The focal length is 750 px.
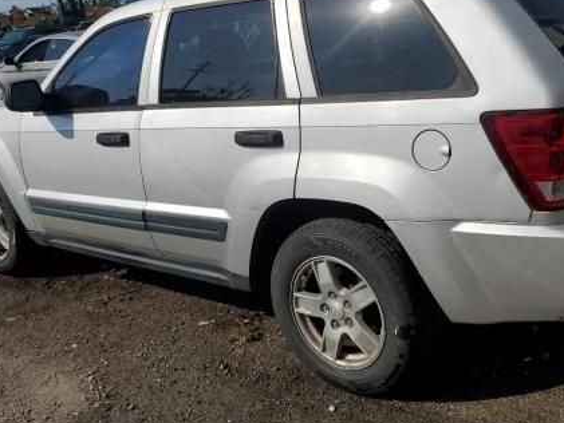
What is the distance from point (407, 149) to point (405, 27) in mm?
500

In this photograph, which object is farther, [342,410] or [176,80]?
[176,80]

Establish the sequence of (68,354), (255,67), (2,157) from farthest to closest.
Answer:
(2,157), (68,354), (255,67)

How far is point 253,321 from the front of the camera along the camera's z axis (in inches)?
167

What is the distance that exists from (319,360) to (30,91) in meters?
2.34

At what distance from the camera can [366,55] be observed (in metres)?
3.03

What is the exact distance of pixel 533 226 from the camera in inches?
104

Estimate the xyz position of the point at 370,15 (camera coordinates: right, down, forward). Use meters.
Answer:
(0.36, -0.81, 3.03)

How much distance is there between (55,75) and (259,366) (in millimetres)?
2193

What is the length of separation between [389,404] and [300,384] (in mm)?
456

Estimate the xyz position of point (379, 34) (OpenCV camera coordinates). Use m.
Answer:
(0.40, -0.72, 3.00)

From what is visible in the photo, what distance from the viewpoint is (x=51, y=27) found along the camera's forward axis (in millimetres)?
29131

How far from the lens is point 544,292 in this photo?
8.90ft

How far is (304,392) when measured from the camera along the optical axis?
341 centimetres

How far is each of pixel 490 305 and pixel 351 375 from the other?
2.45 ft

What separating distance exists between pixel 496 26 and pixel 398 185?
695 millimetres

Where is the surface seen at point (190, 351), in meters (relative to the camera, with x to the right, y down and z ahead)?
(-0.47, 0.73, 3.96)

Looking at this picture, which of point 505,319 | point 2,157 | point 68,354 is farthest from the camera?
point 2,157

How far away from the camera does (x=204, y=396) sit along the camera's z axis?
3485mm

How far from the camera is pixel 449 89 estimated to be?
276cm

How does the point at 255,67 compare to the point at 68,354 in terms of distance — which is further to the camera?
the point at 68,354

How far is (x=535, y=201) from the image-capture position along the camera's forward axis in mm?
2620

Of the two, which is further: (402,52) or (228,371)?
(228,371)
